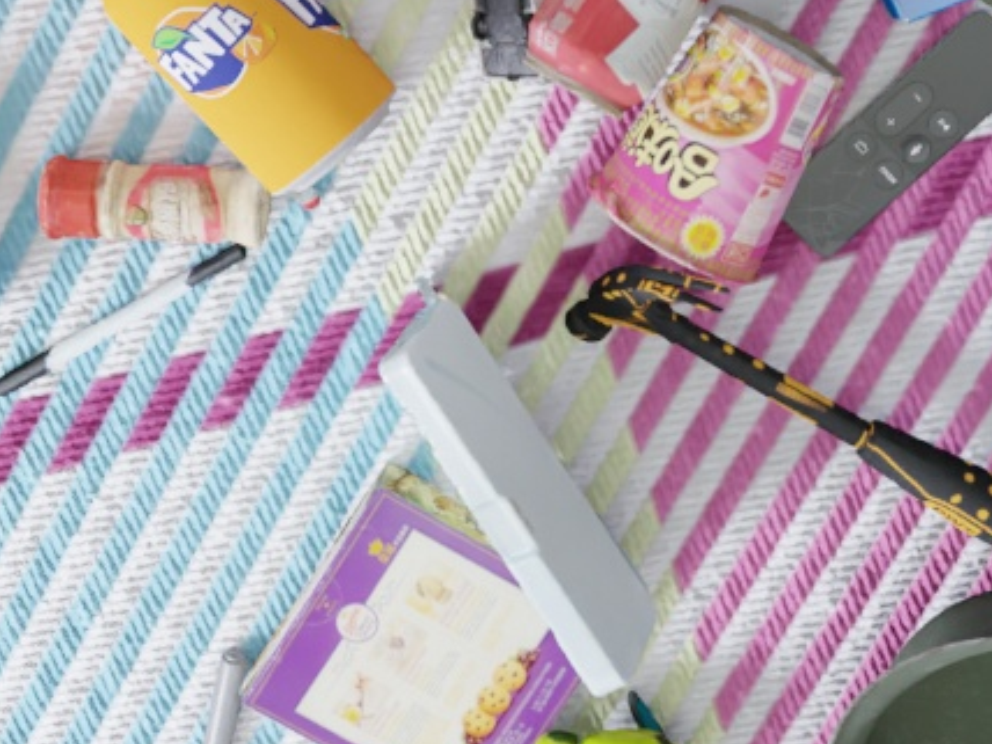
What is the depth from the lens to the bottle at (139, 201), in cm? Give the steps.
Edges: (38, 197), (269, 209)
Real size across the view: about 11.4 cm
Size in pixels = sqrt((269 - 38)^2 + (209 - 197)^2) = 231 px
Focal length: about 2130 px
Depth = focal length * real size / size in pixels = 2130 * 11.4 / 231 = 105.1 cm
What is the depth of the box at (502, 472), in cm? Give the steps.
Edges: (409, 325), (637, 673)
Real size across the view: about 20.3 cm
Size in pixels = sqrt((637 - 409)^2 + (673 - 325)^2) = 416 px
Depth = focal length * real size / size in pixels = 2130 * 20.3 / 416 = 103.9 cm
